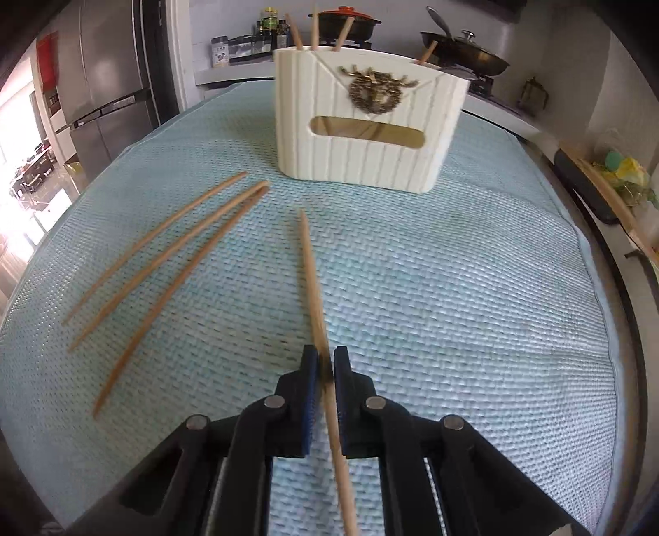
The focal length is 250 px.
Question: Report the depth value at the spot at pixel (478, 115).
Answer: 45.9cm

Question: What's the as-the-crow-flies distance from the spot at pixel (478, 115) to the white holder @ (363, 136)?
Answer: 55.9cm

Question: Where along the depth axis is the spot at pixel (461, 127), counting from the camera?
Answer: 38.9cm

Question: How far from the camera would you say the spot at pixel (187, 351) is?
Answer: 13.3cm

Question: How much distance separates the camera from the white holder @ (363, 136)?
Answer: 18.4cm

